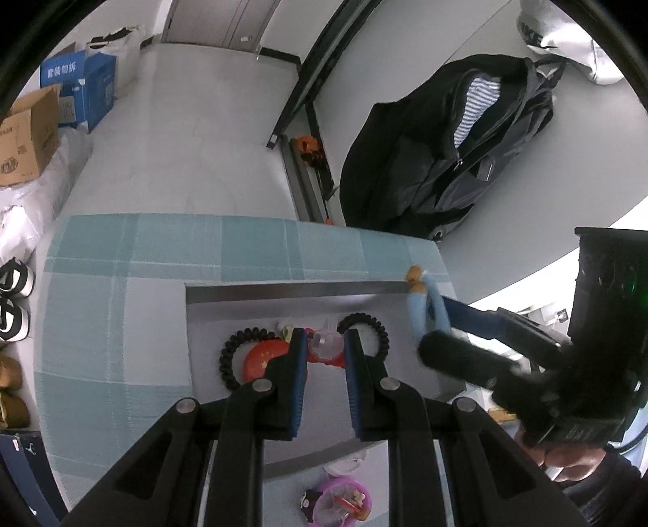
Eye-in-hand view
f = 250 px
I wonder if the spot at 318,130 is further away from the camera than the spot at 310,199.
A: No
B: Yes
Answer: B
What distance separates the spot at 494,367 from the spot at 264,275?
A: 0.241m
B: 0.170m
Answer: B
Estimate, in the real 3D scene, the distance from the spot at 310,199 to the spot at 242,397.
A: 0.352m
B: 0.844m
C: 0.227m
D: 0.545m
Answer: B
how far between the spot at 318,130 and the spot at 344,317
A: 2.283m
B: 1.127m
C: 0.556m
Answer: B
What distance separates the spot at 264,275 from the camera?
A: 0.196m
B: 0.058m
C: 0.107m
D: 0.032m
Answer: A
